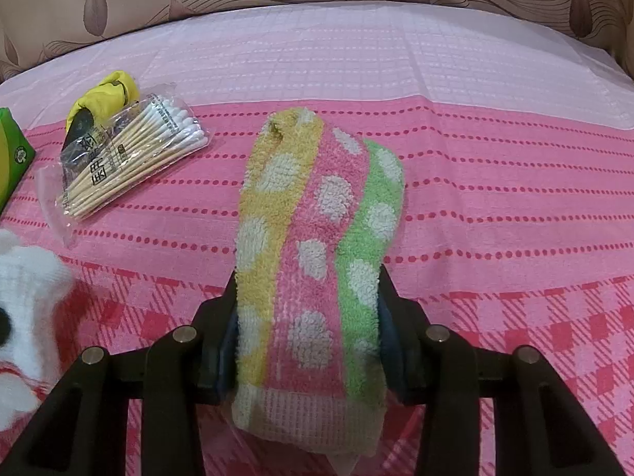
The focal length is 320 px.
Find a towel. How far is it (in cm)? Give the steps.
Location: (322, 193)
Endpoints: (236, 275), (377, 287)
Apparent size = sqrt((377 - 236)^2 + (287 - 275)^2) = 142 px
Actual size ≈ 4.3 cm
Distance = focal length * actual size / apparent size = 320 * 4.3 / 142 = 9.7 cm
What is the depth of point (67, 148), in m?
0.180
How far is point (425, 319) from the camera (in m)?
0.083
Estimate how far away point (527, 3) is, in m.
0.290
